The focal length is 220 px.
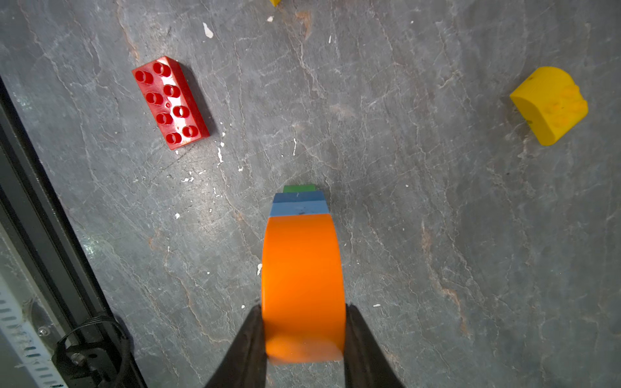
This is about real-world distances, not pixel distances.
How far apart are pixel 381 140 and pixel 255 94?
4.97 inches

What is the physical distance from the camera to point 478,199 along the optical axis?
0.233 meters

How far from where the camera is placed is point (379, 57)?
0.193 metres

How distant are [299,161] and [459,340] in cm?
30.7

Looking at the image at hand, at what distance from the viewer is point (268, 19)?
183mm

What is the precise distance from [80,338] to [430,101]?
471 mm

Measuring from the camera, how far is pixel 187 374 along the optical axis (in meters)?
0.293

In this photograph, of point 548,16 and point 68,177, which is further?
point 68,177

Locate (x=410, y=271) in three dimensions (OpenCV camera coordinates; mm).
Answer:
(126, 86, 256)

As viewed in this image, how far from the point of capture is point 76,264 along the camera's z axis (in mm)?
240

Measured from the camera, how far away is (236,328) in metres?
0.273

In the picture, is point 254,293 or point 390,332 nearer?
point 254,293

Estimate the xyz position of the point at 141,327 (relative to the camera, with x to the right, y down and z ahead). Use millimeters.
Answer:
(-201, 155, 269)

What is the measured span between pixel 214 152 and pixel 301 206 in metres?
0.132

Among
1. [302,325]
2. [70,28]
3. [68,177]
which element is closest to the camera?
[302,325]

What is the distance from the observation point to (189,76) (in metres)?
0.193

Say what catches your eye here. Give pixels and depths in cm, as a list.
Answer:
- rounded orange brick (303, 285): 8.6 cm

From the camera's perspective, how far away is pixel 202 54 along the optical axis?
0.620ft
